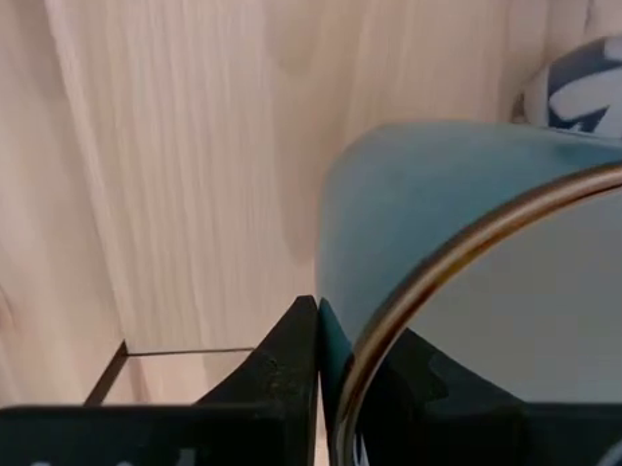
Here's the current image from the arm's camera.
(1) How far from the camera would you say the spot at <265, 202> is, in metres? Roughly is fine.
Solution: 0.23
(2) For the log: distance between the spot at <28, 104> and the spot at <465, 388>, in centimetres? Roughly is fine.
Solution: 28
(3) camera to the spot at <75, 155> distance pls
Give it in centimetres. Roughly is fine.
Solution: 26
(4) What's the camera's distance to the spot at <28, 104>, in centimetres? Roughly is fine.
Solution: 24
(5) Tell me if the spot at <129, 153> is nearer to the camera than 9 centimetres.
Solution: no
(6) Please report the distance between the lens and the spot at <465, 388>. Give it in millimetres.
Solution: 63
